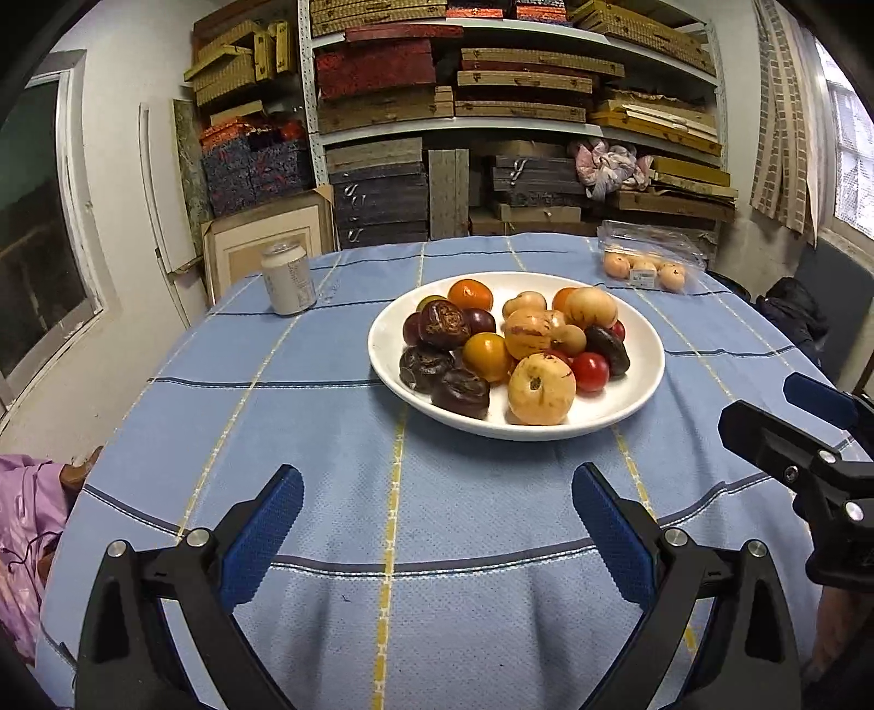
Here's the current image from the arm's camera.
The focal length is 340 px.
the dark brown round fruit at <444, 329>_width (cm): 4
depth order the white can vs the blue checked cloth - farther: white can
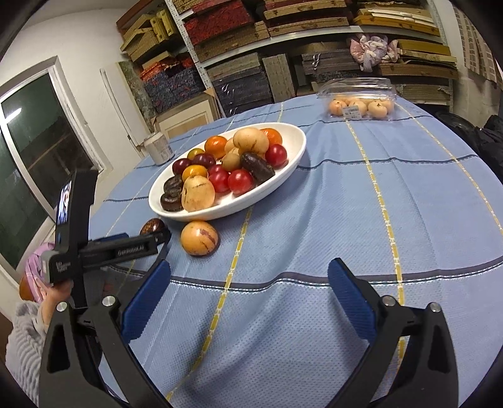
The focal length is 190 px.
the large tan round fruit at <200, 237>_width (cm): 4
